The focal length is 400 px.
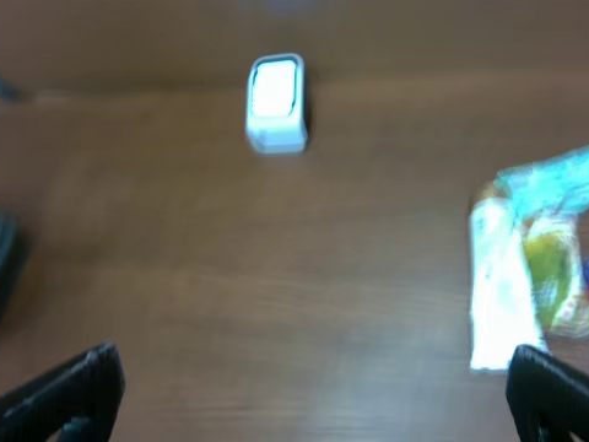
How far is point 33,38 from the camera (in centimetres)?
79.3

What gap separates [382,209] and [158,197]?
38.4 centimetres

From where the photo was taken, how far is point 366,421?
0.450 m

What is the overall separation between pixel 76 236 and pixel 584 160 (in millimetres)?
789

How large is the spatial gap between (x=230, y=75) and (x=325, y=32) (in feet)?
0.718

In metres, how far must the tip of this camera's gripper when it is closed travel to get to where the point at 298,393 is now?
0.428

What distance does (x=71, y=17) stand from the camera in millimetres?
725

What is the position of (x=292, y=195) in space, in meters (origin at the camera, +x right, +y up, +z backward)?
(-0.002, 0.039, -0.621)

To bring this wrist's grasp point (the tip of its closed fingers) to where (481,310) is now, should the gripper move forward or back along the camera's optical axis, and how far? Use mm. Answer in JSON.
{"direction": "forward", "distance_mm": 347}

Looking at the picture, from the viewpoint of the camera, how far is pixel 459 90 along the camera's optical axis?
62.3cm

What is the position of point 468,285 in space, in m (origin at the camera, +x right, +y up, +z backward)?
(0.216, -0.080, -0.484)

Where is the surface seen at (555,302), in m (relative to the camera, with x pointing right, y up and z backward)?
(0.272, -0.085, -0.400)

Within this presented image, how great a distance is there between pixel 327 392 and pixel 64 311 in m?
0.440

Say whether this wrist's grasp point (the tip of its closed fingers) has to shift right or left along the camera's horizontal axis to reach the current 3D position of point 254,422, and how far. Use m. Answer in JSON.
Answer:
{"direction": "left", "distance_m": 0.052}

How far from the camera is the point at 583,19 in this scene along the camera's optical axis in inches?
20.87

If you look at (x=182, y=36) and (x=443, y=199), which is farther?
(x=182, y=36)

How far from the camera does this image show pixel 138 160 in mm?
757

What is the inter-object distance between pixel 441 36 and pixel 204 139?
17.08 inches

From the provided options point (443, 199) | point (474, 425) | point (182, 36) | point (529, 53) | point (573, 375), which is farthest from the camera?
point (182, 36)

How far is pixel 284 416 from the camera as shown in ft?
1.569

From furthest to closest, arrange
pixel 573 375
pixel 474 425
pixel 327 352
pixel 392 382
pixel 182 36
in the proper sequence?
pixel 182 36, pixel 327 352, pixel 392 382, pixel 474 425, pixel 573 375

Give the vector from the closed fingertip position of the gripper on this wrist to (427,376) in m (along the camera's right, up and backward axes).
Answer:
(0.150, -0.145, -0.357)

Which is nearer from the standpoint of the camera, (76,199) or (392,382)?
(392,382)

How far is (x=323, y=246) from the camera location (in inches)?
22.27

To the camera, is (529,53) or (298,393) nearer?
(298,393)

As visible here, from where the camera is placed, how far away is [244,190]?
651mm

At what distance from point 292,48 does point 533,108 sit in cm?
39.7
